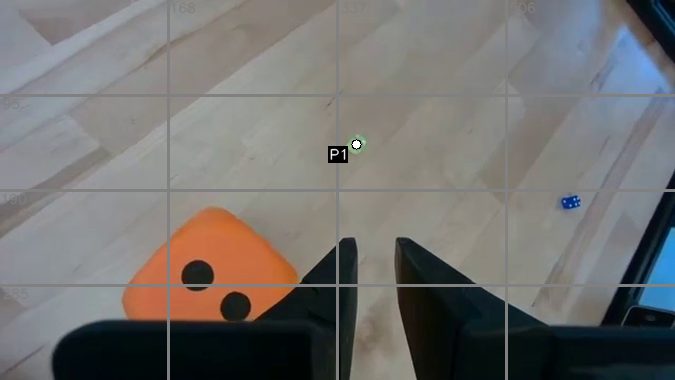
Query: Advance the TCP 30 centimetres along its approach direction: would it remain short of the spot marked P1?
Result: No.
